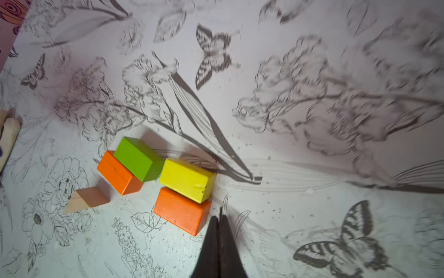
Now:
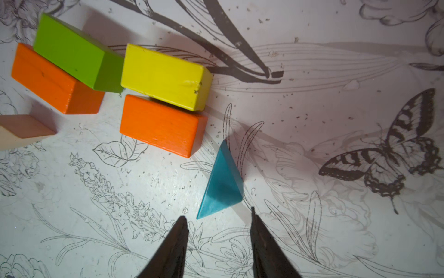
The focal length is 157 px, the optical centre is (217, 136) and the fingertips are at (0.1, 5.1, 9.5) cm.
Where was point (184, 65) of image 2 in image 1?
[197, 175]
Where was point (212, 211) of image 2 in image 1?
out of view
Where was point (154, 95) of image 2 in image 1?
[177, 190]
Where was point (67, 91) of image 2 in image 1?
[126, 181]
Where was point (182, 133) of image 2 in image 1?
[192, 218]
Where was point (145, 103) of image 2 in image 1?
[171, 195]
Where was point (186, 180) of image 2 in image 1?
[193, 250]
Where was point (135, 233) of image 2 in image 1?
out of view
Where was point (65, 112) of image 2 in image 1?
[122, 193]
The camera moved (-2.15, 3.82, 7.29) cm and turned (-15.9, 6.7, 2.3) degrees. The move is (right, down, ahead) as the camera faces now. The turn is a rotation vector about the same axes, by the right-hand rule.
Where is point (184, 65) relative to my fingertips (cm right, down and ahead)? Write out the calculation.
Same point in image 1: (197, 175)
Lens distortion: small, but non-square pixels can throw off triangulation
Depth ≈ 11.0 cm
Right of the camera ≈ -2.3 cm
Down from the camera ≈ -4.6 cm
Offset = (right, down, depth) - fingertips = (-2.3, -4.6, 11.0) - (0.1, 5.1, 9.5) = (-2.4, -9.7, 1.5) cm
Would the fingertips close on that exact spot? no
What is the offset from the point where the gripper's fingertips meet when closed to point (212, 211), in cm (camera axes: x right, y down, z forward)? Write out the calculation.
Same point in image 1: out of view, so can't triangulate
Depth ≈ 11.9 cm
Right of the camera ≈ -0.4 cm
Down from the camera ≈ 5.3 cm
Offset = (right, down, depth) - fingertips = (-0.4, 5.3, 11.9) - (0.1, 5.1, 9.5) = (-0.5, 0.2, 2.4) cm
Would the fingertips close on that exact spot? no
